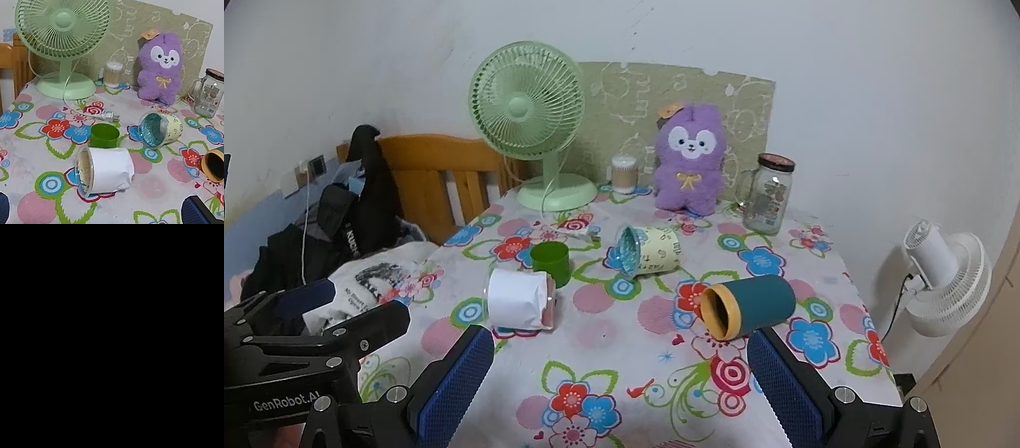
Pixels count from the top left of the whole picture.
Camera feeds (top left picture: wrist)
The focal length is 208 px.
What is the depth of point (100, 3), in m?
0.385
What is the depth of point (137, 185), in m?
0.331
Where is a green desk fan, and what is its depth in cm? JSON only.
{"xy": [63, 33], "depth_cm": 40.5}
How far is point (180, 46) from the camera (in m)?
0.571
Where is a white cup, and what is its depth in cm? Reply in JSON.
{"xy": [105, 173], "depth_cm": 26.9}
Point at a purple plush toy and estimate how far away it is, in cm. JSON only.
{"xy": [161, 67], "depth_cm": 55.2}
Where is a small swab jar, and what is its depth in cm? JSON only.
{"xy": [114, 74], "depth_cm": 62.2}
